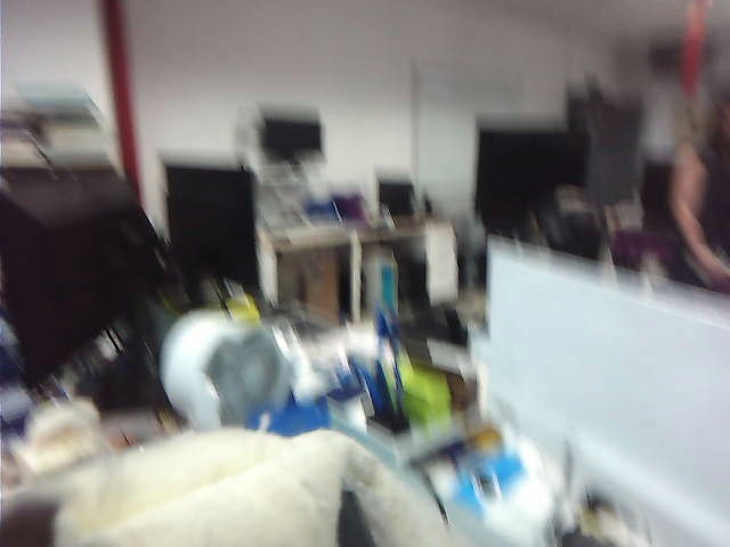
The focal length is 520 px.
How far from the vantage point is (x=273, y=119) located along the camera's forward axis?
4.329m

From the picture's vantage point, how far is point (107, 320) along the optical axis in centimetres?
119.9

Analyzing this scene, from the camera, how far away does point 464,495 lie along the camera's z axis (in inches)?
37.78

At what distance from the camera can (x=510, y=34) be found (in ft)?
20.130

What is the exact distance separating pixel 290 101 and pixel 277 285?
5.240 feet

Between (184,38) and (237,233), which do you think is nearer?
(237,233)

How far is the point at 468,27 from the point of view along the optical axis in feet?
18.466

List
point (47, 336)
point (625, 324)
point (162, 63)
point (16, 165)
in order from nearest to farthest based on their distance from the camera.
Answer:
point (625, 324) < point (47, 336) < point (16, 165) < point (162, 63)

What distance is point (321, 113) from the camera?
467.1 centimetres

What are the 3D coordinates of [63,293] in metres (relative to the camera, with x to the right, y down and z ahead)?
(-0.586, 0.041, 0.992)

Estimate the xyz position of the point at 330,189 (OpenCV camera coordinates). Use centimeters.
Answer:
(-39.0, -77.4, 487.5)

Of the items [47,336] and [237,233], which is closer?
[47,336]

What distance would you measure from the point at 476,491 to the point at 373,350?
29.55 inches

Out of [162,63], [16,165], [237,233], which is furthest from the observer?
[162,63]

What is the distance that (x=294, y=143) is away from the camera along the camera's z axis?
4507 millimetres

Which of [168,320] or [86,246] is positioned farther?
[168,320]

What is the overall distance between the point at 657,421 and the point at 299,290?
3.692 m

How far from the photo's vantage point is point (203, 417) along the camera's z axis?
0.967 metres

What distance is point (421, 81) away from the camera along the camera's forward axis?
5337 mm

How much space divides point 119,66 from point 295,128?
1.542 meters

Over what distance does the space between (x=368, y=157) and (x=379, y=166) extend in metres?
0.158

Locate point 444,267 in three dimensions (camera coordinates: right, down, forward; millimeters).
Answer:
(791, -50, 5636)

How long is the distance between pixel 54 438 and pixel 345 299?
152.56 inches
